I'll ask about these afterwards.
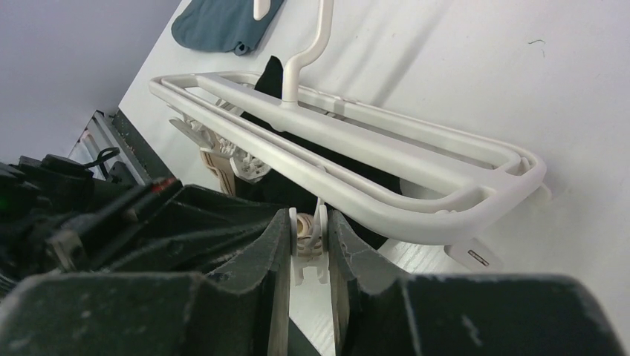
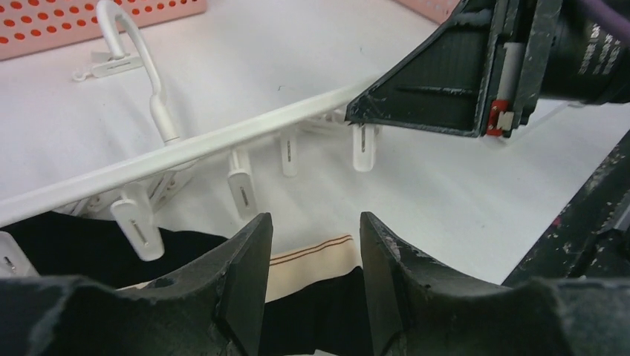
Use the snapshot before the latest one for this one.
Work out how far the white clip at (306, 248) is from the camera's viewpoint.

14.3 cm.

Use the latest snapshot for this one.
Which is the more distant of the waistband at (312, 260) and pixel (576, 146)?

Pixel (576, 146).

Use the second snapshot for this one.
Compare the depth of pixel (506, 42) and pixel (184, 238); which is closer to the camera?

Pixel (506, 42).

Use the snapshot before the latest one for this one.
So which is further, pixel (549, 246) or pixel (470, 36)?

Pixel (470, 36).

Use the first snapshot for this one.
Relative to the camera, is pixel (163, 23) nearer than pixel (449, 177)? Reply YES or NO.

NO.

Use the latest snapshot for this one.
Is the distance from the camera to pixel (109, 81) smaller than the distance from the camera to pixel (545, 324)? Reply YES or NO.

NO.

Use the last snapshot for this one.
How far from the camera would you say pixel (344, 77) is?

40.4 cm.

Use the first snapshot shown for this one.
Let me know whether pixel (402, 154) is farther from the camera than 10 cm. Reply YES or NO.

YES.

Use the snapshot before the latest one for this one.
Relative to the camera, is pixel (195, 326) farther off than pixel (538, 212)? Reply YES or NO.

NO.

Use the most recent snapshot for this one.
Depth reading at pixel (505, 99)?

16.6 cm.

